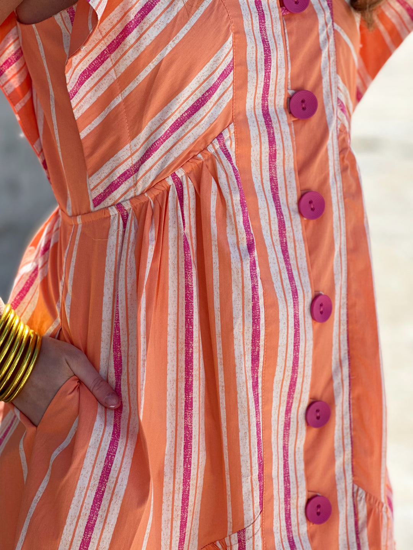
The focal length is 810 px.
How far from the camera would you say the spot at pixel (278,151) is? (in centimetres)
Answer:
74 centimetres from the camera.
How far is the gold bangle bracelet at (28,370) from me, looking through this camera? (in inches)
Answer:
It's about 28 inches away.
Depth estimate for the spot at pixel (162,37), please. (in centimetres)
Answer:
That's 66 centimetres.
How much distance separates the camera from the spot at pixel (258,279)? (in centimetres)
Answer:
It's 70 centimetres away.
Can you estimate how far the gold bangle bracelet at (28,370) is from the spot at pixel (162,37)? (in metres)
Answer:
About 0.31 metres apart.
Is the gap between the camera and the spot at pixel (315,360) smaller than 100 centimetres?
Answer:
yes
